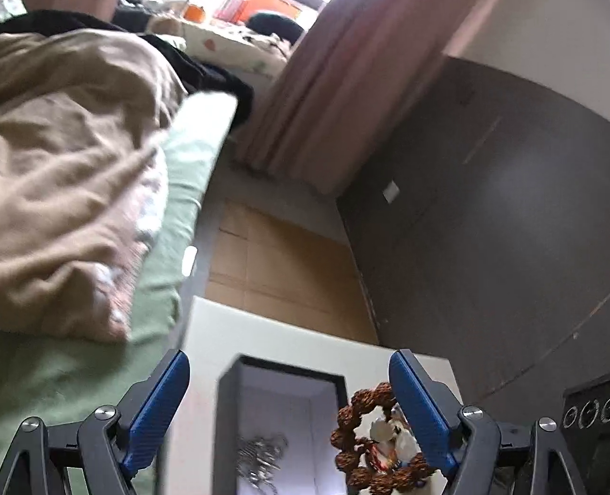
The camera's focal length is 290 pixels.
<question>So how far away from us is the spot at pixel (522, 345) in this picture, in cm? Format: JSON</question>
<answer>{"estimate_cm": 58.8}</answer>
<question>Determine whether the spot at pixel (93, 162) is located at a distance greater than 10 cm from the camera. Format: JSON</question>
<answer>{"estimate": true}</answer>
<question>Please give distance of the spot at pixel (279, 470) from the spot at pixel (522, 345). In cm, please. Format: JSON</question>
<answer>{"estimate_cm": 72.0}</answer>
<question>Please report the distance between the lens and the spot at pixel (313, 180). In cm, please. Format: JSON</question>
<answer>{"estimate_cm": 165.8}</answer>
